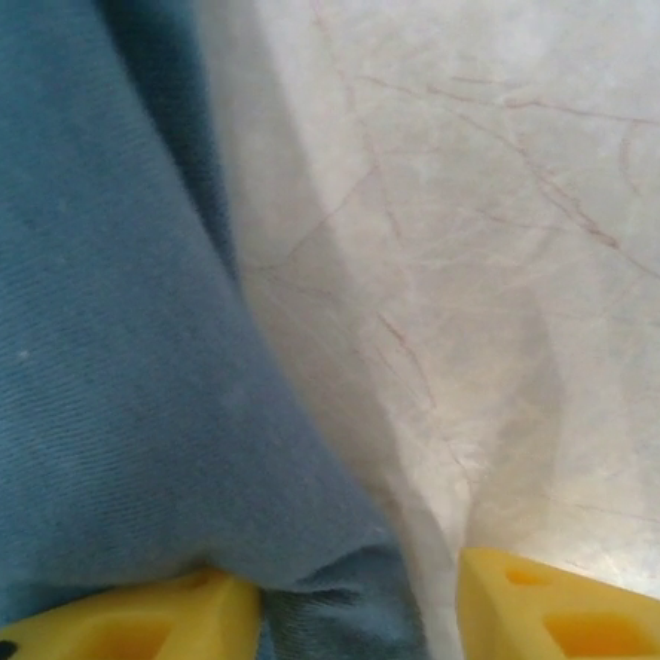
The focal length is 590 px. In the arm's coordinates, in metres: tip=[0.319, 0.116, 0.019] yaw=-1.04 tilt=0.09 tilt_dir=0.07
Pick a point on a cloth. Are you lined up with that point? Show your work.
Cloth: at (97, 430)
Spot straight below the gripper: (356, 579)
Offset right in the image ≈ -0.030 m
Offset up in the image ≈ 0.035 m
Image right, in the arm's axes = (cos(yaw), sin(yaw)) = (cos(-1.04), sin(-1.04)) = (0.506, -0.862)
Image up, in the arm's axes = (-sin(yaw), cos(yaw)) = (0.862, 0.506)
Move = offset right × image right + offset up × image up = -0.030 × (0.506, -0.862) + 0.035 × (0.862, 0.506) = (0.015, 0.044) m
Target = tip + move = (0.319, 0.116) + (0.015, 0.044) = (0.334, 0.160) m
Distance to move = √(0.015² + 0.044²) = 0.046 m
Lined up (within 0.02 m)? 0.046 ≥ 0.02, so no
